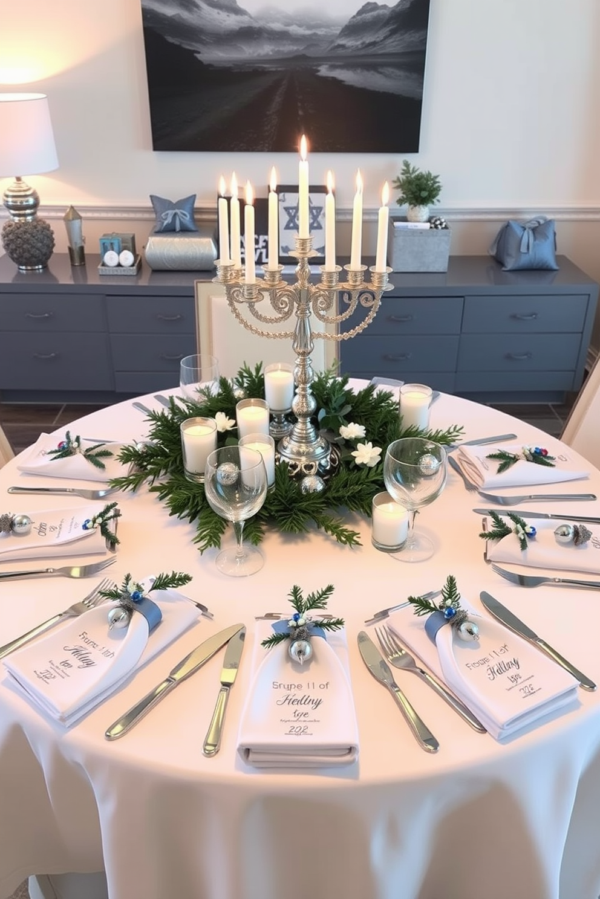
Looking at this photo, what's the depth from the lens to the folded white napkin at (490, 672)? Maybe 140.0 centimeters.
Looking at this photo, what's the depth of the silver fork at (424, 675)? Maybe 142.0 centimeters.
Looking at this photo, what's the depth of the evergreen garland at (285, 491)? Maybe 168.8 centimeters.
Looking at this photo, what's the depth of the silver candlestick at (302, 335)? Maybe 174.0 centimeters.
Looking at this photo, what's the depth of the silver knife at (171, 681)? Maybe 140.5 centimeters.
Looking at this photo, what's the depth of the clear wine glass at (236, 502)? Maybe 155.0 centimeters.
